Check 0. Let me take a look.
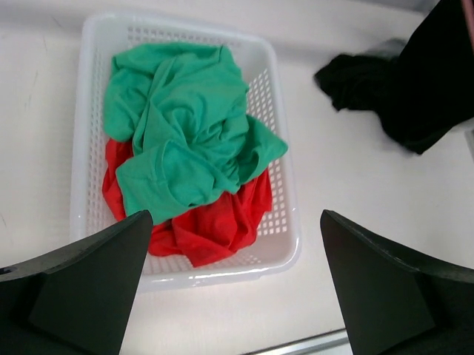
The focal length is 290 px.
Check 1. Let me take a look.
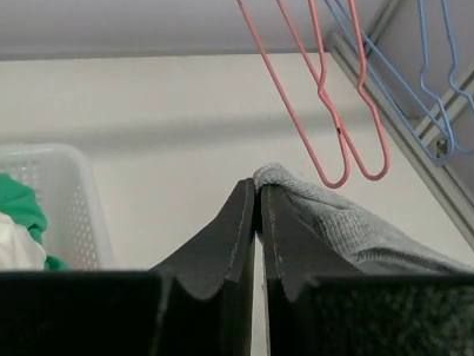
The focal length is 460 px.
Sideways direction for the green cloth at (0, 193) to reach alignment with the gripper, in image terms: right.
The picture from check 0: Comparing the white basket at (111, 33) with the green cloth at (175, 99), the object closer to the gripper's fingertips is the green cloth.
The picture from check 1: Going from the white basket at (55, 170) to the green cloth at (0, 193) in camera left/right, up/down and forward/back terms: 0.034m to the left, 0.020m down and 0.049m back.
